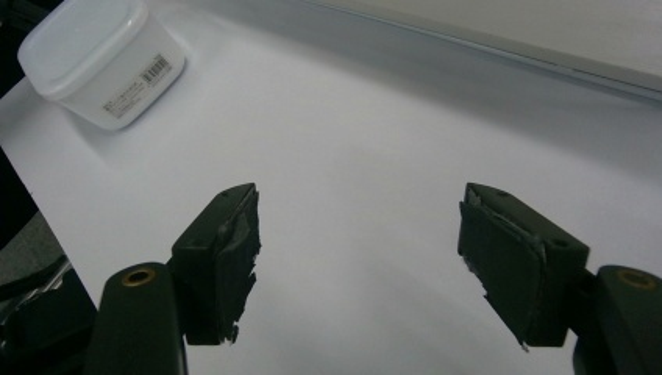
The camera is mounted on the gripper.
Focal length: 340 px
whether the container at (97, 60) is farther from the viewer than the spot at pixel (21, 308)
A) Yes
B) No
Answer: B) No
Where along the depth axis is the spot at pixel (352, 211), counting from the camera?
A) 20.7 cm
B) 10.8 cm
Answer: A) 20.7 cm
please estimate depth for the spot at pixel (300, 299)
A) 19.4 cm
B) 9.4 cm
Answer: A) 19.4 cm
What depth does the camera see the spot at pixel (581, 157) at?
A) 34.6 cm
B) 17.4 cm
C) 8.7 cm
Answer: B) 17.4 cm
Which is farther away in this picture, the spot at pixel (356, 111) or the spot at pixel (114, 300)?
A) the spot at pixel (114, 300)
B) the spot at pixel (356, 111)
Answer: B) the spot at pixel (356, 111)
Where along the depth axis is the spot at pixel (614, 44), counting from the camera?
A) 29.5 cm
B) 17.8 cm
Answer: B) 17.8 cm
